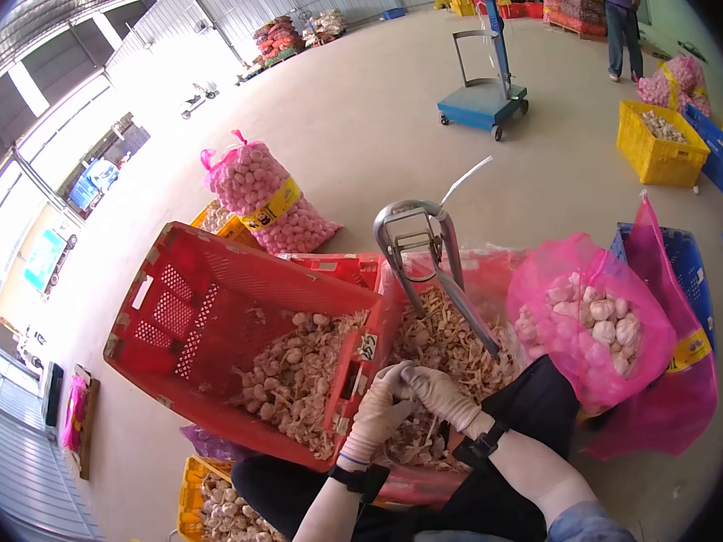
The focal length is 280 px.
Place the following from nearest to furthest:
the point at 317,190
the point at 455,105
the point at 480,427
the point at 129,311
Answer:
the point at 480,427 → the point at 129,311 → the point at 455,105 → the point at 317,190

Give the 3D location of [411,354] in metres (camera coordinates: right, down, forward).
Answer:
(0.141, 0.233, 0.751)

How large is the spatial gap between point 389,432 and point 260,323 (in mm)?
656

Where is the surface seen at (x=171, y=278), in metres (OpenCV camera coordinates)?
(-0.575, 0.026, 0.707)

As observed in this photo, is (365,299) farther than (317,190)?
No

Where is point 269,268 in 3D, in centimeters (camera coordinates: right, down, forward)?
(-23.4, -0.6, 68.7)

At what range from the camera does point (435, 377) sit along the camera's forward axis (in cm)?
41.6

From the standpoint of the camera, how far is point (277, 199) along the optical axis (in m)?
1.144

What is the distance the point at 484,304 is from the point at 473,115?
1248 millimetres

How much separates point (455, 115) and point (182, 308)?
176.2 centimetres

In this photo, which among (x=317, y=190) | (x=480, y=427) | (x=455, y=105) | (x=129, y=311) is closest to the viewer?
(x=480, y=427)

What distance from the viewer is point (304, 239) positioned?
1.284m

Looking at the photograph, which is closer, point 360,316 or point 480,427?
point 480,427

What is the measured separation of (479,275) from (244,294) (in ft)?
2.488

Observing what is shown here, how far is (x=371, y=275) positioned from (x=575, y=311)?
1.868 feet

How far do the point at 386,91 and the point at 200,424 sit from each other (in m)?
2.771

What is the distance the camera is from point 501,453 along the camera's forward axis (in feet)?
1.012

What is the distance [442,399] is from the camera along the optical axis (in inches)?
15.11

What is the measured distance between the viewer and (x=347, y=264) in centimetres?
89.8

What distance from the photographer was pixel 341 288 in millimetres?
664

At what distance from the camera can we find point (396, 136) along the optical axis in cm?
187.3

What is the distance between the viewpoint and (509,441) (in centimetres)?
31.5

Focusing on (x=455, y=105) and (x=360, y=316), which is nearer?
(x=360, y=316)
